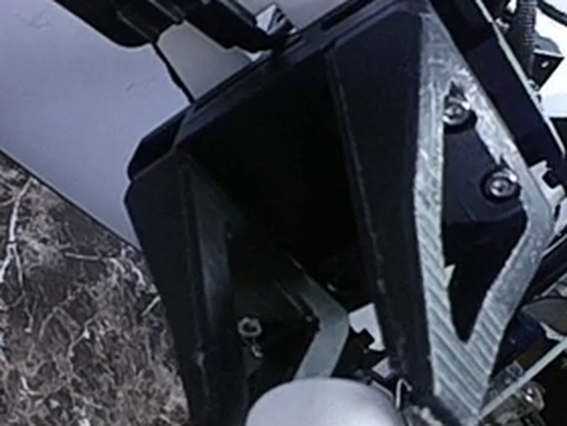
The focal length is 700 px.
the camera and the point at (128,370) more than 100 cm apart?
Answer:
nope
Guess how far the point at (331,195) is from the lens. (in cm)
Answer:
The camera is 16.9 cm from the point at (331,195).
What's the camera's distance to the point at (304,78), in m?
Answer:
It's about 0.150 m away.
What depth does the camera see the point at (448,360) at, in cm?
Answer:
Somewhere near 10.3 cm.
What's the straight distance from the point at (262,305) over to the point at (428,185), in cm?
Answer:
6.5 cm or so.
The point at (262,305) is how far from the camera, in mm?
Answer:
Maybe 168 mm.
